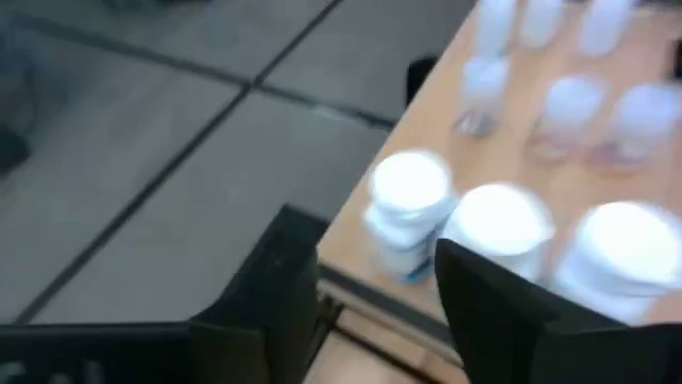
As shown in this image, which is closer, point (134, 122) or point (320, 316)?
point (320, 316)

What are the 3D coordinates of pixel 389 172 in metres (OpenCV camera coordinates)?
(0.024, -0.013, 0.188)

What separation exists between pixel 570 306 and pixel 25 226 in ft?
7.21

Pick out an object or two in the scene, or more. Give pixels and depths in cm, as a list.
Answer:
- white bottles [410,197]: 17.7 cm

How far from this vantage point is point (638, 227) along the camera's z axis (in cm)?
14.6

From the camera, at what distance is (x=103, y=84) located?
7.210 feet

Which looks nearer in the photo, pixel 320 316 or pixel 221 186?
pixel 320 316

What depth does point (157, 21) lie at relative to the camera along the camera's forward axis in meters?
2.57

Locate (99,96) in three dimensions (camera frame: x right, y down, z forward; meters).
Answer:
(-1.530, -0.621, 2.135)

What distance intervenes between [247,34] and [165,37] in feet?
2.10

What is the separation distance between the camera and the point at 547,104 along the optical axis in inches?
9.42

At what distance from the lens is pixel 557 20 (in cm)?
33.4

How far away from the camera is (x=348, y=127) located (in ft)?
5.46

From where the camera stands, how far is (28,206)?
168.9 centimetres

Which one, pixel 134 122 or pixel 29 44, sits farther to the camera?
pixel 29 44

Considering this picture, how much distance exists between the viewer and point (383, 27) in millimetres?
2112

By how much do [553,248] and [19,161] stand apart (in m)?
2.56

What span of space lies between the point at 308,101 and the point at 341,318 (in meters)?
1.58
